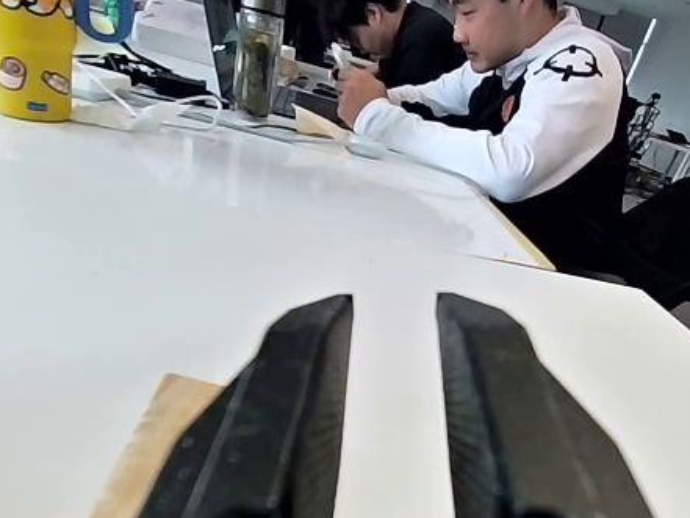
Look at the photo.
**Identify whichever of the point at column 442, row 183 and the point at column 122, row 143 lies farther from the camera.
(A) the point at column 122, row 143
(B) the point at column 442, row 183**
(B) the point at column 442, row 183

**Distance between the point at column 33, row 74 and the point at column 442, row 183 please
(A) 49 centimeters
(B) 25 centimeters**
(A) 49 centimeters

**Can you estimate how far the point at column 8, row 13 is from the point at column 174, row 83?
(A) 34 centimeters
(B) 18 centimeters**
(A) 34 centimeters

